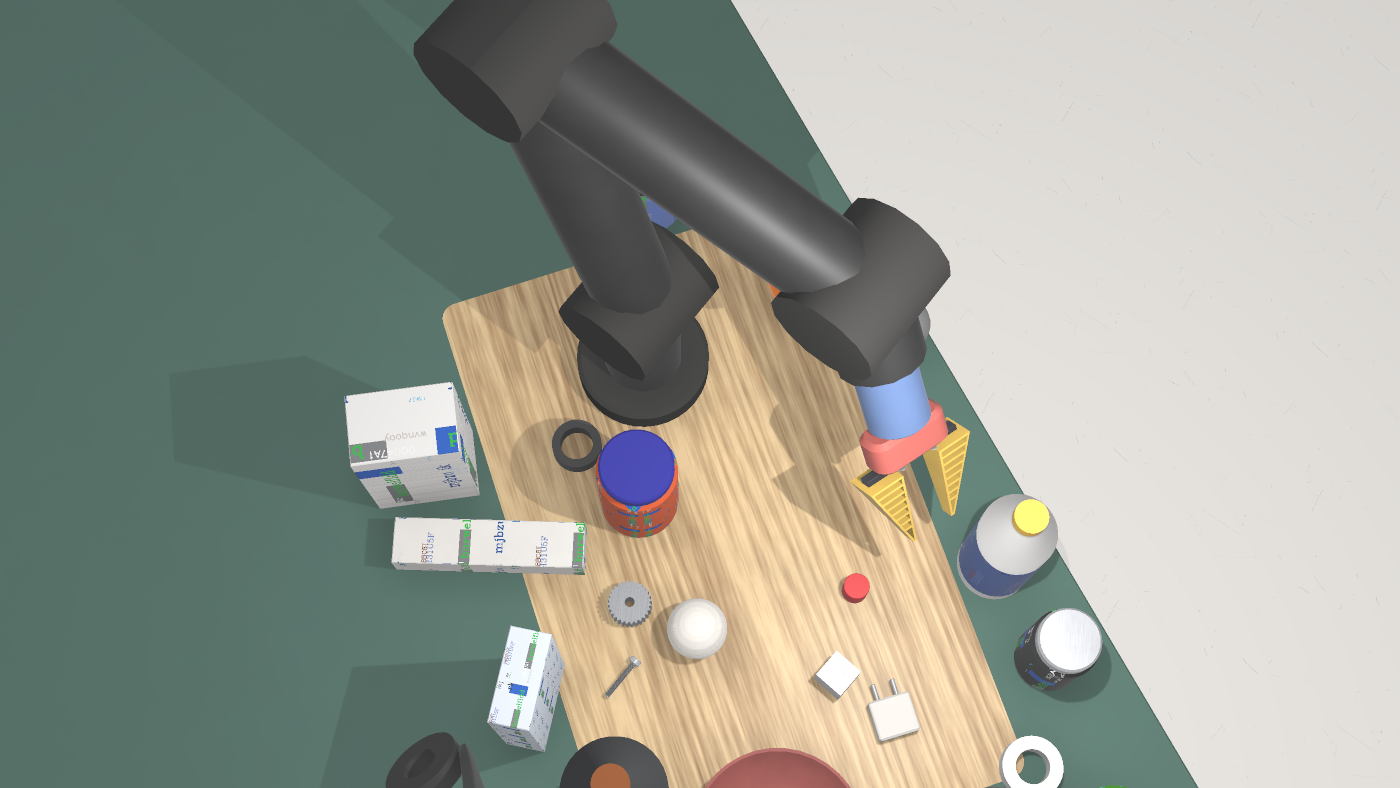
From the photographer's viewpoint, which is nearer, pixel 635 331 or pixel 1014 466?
pixel 635 331

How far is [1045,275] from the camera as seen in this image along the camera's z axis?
100.22 inches

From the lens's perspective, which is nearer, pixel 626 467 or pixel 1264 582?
pixel 626 467

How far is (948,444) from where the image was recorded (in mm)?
1513

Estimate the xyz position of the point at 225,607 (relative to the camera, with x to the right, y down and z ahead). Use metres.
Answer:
(-0.454, 0.204, 1.701)

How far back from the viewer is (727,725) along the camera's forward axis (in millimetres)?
1672

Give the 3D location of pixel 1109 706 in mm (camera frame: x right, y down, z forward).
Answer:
(387, 295, 1681)

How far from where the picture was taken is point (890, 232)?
1379 mm

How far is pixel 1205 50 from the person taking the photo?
8.704ft

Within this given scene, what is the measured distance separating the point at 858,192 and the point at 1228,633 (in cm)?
80.3

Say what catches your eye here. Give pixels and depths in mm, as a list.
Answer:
- ball [697,628]: 1642 mm
- plug [892,714]: 1661 mm

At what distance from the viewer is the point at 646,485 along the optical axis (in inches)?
62.95

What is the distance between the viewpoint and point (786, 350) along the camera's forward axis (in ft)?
5.845

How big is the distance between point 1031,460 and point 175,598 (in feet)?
4.041

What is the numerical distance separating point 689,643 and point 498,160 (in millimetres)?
549

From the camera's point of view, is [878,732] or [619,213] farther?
[878,732]

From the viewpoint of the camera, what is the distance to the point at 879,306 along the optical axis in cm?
136.9

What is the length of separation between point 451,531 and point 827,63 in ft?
3.984
